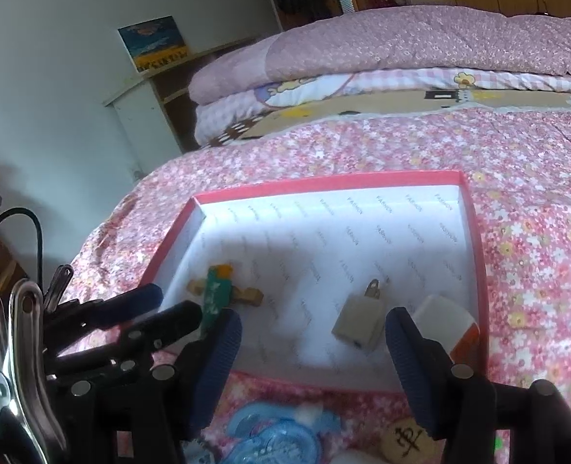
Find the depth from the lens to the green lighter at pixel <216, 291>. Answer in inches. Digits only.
9.1
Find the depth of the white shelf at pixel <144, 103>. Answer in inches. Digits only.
49.4
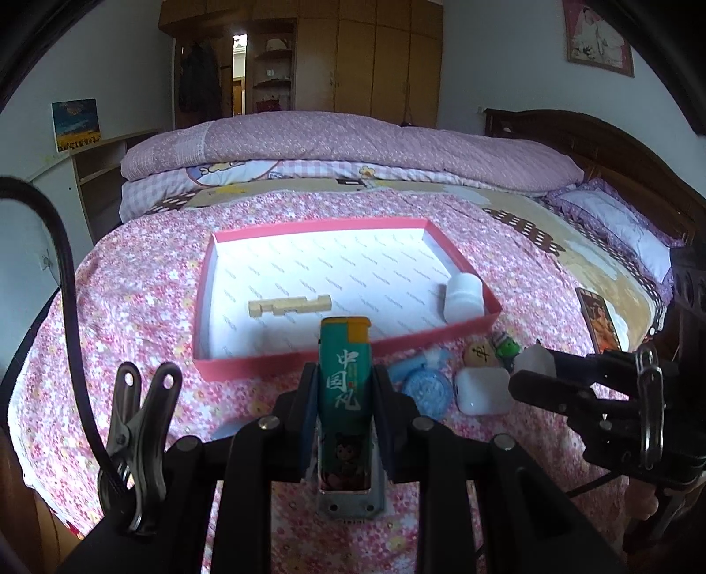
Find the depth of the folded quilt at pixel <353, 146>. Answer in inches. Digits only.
27.4
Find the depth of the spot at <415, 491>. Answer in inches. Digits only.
5.9
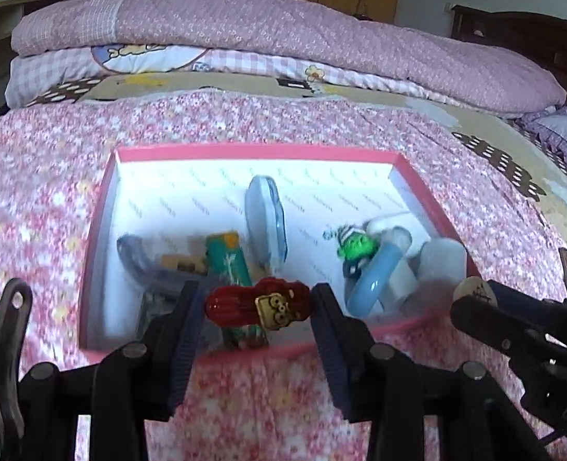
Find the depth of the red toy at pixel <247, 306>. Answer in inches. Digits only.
4.5
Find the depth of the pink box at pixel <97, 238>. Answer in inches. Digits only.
7.3
